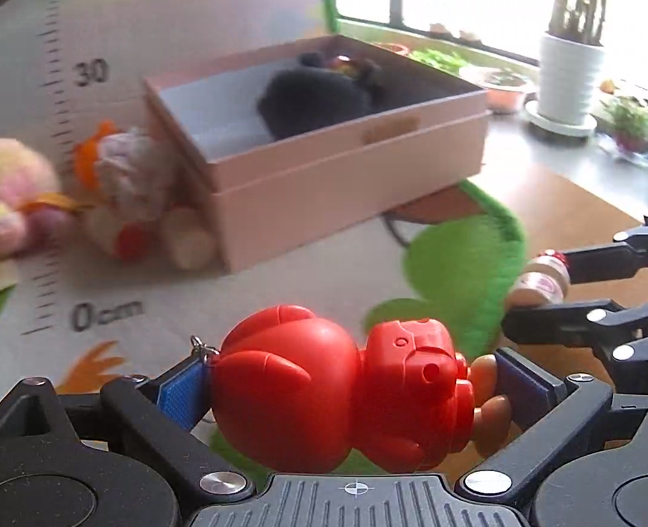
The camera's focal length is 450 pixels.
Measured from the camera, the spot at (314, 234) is twenty-six centimetres away.
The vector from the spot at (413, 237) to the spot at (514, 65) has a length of two hundred nineteen centimetres.
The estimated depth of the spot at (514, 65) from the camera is one hundred ninety-nine centimetres.
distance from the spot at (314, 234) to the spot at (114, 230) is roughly twelve centimetres
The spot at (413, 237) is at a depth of twenty-six centimetres.
